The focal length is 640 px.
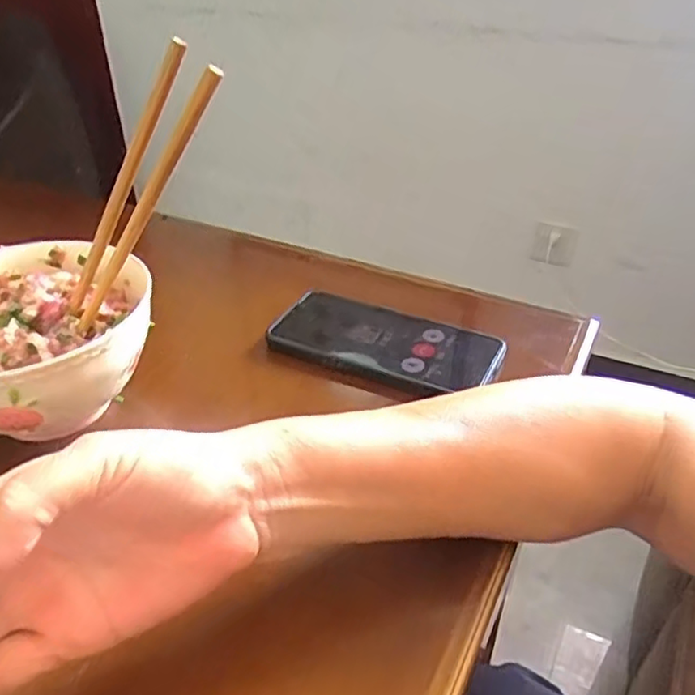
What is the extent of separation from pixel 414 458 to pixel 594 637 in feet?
3.017

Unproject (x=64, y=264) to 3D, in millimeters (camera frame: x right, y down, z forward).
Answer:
(-195, -57, 440)

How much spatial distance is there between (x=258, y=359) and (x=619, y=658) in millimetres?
883

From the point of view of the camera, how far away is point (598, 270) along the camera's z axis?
1519mm

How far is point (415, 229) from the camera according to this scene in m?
1.331

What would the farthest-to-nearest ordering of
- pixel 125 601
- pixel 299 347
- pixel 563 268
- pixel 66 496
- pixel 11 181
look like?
pixel 11 181, pixel 563 268, pixel 299 347, pixel 125 601, pixel 66 496

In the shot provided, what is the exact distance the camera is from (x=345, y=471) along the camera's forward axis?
0.925ft

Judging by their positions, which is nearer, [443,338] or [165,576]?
[165,576]

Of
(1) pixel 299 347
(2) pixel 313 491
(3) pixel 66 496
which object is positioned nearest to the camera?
(3) pixel 66 496

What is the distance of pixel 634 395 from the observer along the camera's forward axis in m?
0.356

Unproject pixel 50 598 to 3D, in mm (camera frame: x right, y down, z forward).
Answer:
(-112, 95, 240)

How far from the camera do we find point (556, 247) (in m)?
1.391

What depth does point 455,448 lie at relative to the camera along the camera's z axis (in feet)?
0.983

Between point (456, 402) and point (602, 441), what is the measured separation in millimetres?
76

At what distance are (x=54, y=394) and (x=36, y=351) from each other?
45mm

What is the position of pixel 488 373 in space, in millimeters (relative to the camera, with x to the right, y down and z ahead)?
(98, 18, 443)

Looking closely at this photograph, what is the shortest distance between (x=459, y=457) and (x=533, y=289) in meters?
1.339

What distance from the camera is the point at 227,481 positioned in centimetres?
25.1

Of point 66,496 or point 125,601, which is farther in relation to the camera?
point 125,601

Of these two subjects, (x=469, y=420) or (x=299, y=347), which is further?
(x=299, y=347)

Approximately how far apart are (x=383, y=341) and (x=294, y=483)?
20.0cm

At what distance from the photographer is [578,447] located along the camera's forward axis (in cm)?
31.7

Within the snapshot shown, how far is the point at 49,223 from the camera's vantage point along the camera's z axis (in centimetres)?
175.9
